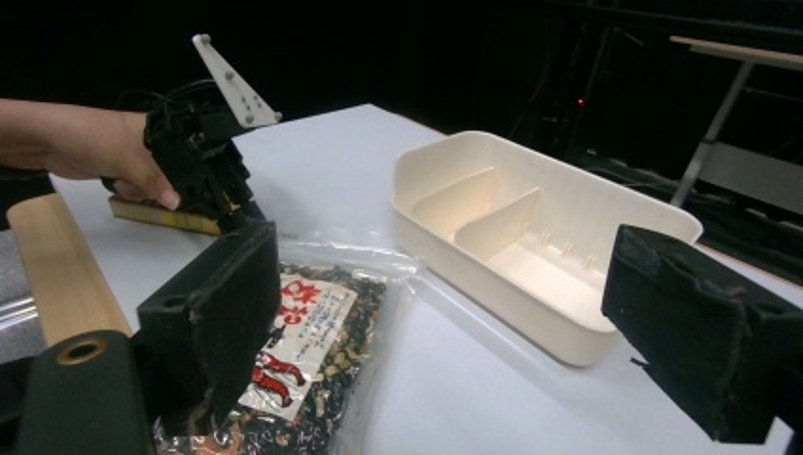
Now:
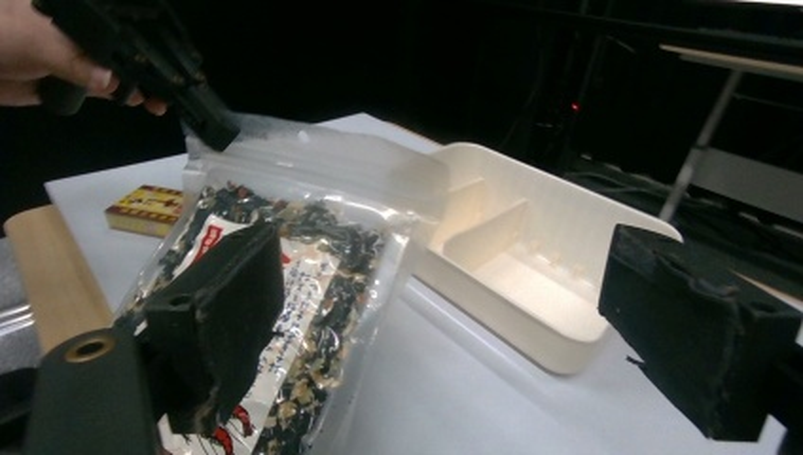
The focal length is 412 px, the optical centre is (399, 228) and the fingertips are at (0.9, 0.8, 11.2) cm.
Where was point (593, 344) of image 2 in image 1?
[610, 334]
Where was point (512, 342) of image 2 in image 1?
[526, 333]
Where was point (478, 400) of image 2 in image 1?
[492, 394]
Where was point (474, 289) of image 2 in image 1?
[486, 278]
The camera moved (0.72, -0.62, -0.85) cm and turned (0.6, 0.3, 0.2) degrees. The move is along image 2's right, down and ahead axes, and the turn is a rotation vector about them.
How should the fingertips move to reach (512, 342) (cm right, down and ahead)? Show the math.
Match in image 1: (526, 333)
Lens distortion: small
With the camera's turn undone = (526, 333) rotated by (-0.6, -0.3, -0.2) degrees = (524, 337)
Disparity in x = 524 − 512 = 12 px
Pixels from centre = 524 − 399 = 125 px
Depth = (focal length × move right − pixels from centre × move ahead) / disparity = (412 × 0.72 − 125 × (-0.85)) / 12 = (296.64 − (-106.25)) / 12 = 402.89 / 12 = 33.6 cm
Right of the camera = (x − centre x) × depth / focal length = (512 − 399) × 33.6 / 412 = 9.2 cm
Down from the camera = (y − centre y) × depth / focal length = (342 − 228) × 33.6 / 412 = 9.3 cm
From the fingertips = (right, down, depth) − fingertips = (9.2, 9.3, 33.6) − (0.9, 0.8, 11.2) = (8.3, 8.5, 22.4) cm
Would the fingertips close on that exact spot? no
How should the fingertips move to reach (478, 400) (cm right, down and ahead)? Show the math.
Match in image 1: (492, 394)
Lens distortion: small
With the camera's turn undone = (492, 394) rotated by (-0.6, -0.3, -0.2) degrees = (491, 399)
Disparity in x = 491 − 478 = 13 px
Pixels from centre = 491 − 399 = 92 px
Depth = (focal length × move right − pixels from centre × move ahead) / disparity = (412 × 0.72 − 92 × (-0.85)) / 13 = (296.64 − (-78.2)) / 13 = 374.84 / 13 = 28.8 cm
Right of the camera = (x − centre x) × depth / focal length = (478 − 399) × 28.8 / 412 = 5.5 cm
Down from the camera = (y − centre y) × depth / focal length = (400 − 228) × 28.8 / 412 = 12.0 cm
From the fingertips = (right, down, depth) − fingertips = (5.5, 12.0, 28.8) − (0.9, 0.8, 11.2) = (4.6, 11.2, 17.6) cm
Would the fingertips close on that exact spot? no
